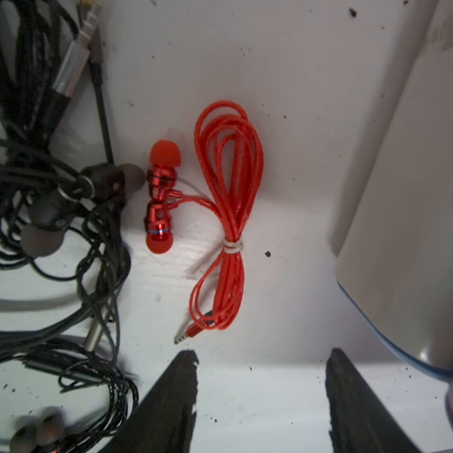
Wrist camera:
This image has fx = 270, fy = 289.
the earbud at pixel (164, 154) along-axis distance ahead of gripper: 5 centimetres.
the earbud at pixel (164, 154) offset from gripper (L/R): 4 centimetres to the left.
